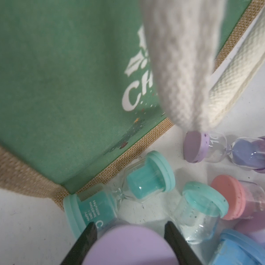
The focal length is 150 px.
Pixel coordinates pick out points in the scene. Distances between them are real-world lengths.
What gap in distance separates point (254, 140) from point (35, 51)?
242 millimetres

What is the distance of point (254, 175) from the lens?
0.210 metres

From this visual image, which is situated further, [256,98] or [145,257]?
[256,98]

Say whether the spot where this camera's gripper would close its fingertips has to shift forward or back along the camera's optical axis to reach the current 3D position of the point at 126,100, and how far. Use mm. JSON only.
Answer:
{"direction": "back", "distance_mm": 21}

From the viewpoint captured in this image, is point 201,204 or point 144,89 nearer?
point 144,89

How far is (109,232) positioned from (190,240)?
4.70 inches

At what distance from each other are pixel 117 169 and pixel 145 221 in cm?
5.9

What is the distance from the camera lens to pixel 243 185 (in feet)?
0.540

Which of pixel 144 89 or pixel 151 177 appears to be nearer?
pixel 144 89

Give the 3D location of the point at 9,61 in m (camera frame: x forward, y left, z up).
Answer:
(0.035, 0.031, 0.016)

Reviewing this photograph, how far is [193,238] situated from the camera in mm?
151

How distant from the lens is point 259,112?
0.269m

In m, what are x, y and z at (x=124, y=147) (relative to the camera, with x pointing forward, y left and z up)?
(0.160, 0.008, -0.016)

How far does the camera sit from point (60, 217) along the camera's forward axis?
5.96 inches

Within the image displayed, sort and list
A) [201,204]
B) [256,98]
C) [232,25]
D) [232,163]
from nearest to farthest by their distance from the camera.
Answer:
[232,25]
[201,204]
[232,163]
[256,98]

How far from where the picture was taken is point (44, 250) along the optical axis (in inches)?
5.37

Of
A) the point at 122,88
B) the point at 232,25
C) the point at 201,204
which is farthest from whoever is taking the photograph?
the point at 201,204

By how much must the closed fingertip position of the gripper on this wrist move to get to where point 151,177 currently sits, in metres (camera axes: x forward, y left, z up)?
(0.050, -0.027, 0.013)

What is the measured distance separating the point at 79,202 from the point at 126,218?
61 mm

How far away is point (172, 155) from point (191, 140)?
30 mm

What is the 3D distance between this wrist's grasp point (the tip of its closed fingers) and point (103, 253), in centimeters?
2.9

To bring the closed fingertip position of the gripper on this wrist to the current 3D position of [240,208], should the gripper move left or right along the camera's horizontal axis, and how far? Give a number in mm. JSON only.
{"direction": "right", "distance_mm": 111}

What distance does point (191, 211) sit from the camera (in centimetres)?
15.3

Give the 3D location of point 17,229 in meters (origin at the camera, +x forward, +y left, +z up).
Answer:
(0.140, 0.120, -0.094)

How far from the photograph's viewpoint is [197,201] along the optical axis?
150mm

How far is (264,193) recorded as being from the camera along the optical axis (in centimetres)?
18.1

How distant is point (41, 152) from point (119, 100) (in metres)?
0.041
